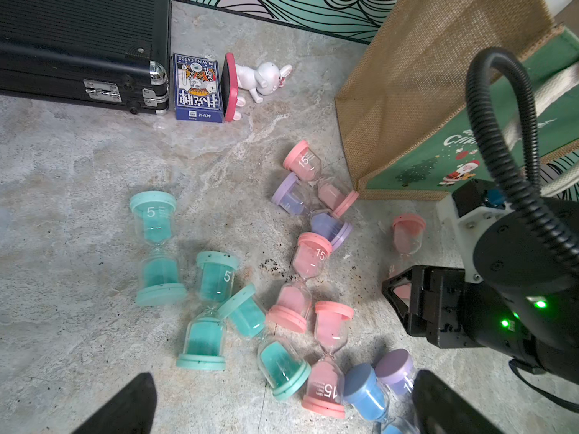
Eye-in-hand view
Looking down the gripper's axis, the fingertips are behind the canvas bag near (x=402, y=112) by 27.0 cm.
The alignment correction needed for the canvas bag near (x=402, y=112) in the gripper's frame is 14.1 cm right and 7.0 cm up.
